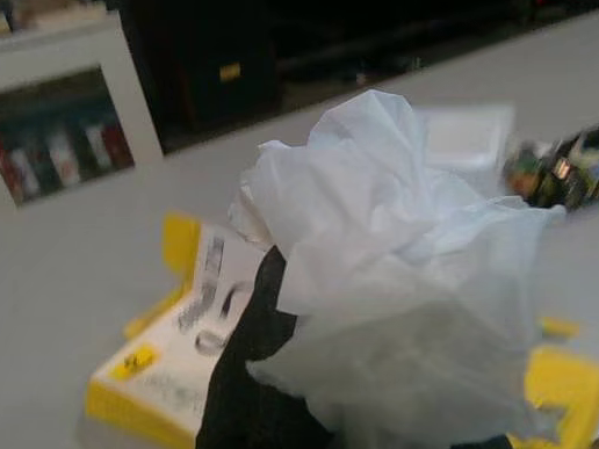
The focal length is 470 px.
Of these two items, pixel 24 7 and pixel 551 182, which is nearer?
pixel 551 182

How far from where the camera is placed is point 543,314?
24.0cm

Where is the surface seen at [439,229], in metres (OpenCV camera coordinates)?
(0.019, 0.001, 0.066)

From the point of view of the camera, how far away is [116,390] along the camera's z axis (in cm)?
21.2

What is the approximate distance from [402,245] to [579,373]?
0.468 feet

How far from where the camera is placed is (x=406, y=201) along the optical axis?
2.74 inches

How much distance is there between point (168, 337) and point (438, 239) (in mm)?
202

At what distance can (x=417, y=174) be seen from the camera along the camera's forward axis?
0.07m

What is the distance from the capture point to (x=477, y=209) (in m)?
0.07

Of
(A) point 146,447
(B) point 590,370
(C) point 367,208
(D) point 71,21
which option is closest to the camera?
(C) point 367,208

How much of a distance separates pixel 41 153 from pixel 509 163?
39.75 inches

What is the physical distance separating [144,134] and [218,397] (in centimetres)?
111.1

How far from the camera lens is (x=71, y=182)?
42.69 inches

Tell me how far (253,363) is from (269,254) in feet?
0.06

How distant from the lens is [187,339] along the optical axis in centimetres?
23.5

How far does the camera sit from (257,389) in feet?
0.21

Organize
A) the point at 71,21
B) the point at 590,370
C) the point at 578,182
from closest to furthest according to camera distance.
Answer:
the point at 590,370
the point at 578,182
the point at 71,21

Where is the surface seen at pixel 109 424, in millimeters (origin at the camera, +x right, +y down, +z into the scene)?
(-92, 96, 225)

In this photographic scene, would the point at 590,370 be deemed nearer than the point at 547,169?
Yes

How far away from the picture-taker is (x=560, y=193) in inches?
12.26

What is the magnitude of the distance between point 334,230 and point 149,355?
0.627 ft

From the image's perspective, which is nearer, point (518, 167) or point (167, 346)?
point (167, 346)

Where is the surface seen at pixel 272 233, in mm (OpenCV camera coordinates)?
(-4, 1, 74)
